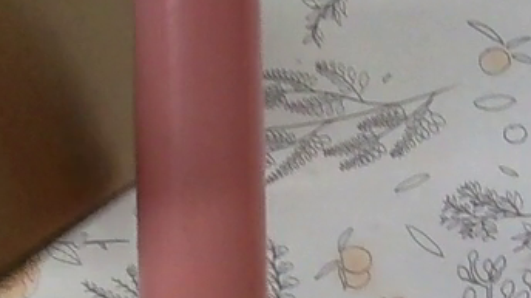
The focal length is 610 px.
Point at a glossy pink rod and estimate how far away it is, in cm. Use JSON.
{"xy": [201, 99], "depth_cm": 5.2}
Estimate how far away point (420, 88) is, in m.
0.184
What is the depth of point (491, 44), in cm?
17.9
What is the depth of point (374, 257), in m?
0.189
